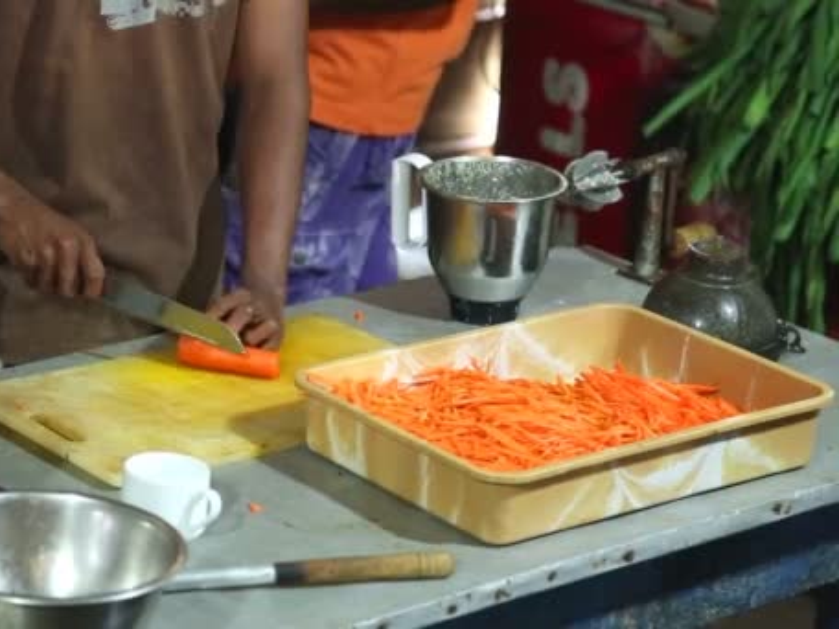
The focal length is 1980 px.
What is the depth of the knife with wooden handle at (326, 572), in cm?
218.9
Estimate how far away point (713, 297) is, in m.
2.87
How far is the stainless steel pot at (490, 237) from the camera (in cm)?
297.7
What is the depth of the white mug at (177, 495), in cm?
226.4
